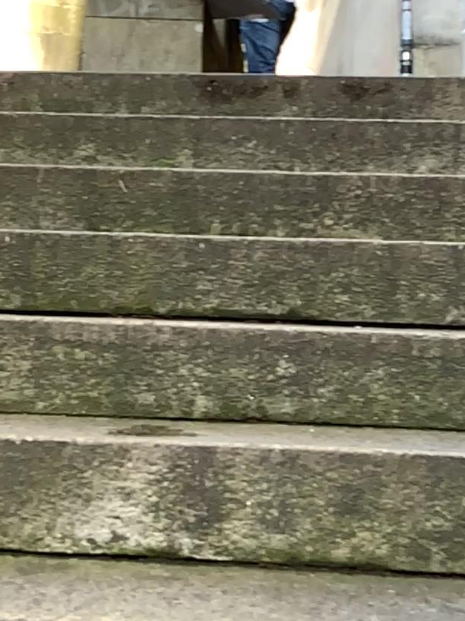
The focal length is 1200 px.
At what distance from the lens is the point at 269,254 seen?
2426mm

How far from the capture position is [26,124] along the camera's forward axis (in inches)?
120

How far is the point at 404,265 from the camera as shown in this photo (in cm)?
237

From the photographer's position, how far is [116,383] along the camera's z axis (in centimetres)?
204

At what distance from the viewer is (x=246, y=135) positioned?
293cm

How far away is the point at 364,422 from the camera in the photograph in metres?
1.95

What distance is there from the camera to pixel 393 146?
9.32 ft

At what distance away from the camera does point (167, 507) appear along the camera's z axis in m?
1.71

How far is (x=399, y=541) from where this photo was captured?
5.47ft
